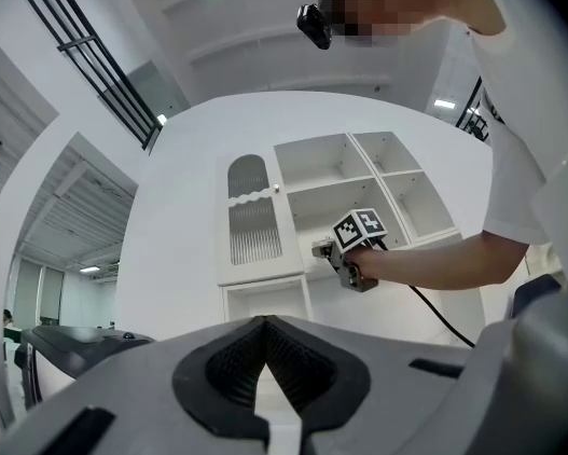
Which sits closer to the camera, pixel (125, 287) or the door at (252, 221), in this frame?
The door at (252, 221).
What's the distance to pixel (356, 244) from the camera position? Use centimeters. No need to be exact.
30 cm.
I'd like the distance from the camera to pixel (307, 225). Use centimeters. No need to be exact.
85 cm.
What is the distance between the camera and pixel (348, 106)? Use centimeters. No need to be exact.
135 cm.
